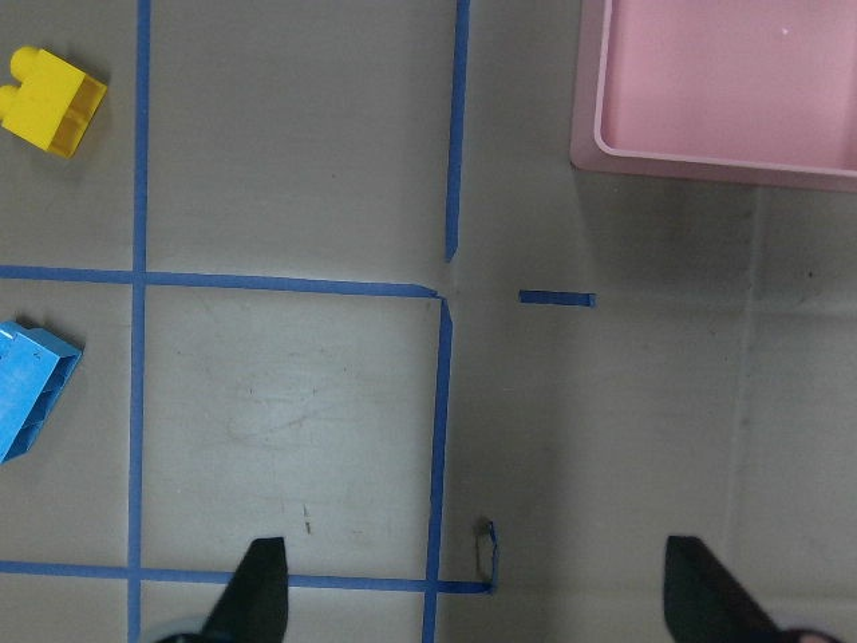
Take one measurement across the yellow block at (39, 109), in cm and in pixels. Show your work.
Physical size ≈ 6.3 cm
Edges: (24, 139), (66, 61)
Size in pixels = √((66 − 24)² + (139 − 61)²) = 89 px
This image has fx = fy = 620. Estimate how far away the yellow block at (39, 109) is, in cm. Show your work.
Depth = focal length × physical size ÷ size in pixels = 620 × 6.3 ÷ 89 = 43.9 cm
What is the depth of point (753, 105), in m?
0.475
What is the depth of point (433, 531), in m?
0.498
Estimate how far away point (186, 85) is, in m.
0.468
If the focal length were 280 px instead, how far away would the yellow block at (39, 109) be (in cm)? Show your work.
Depth = focal length × physical size ÷ size in pixels = 280 × 6.3 ÷ 89 = 19.8 cm
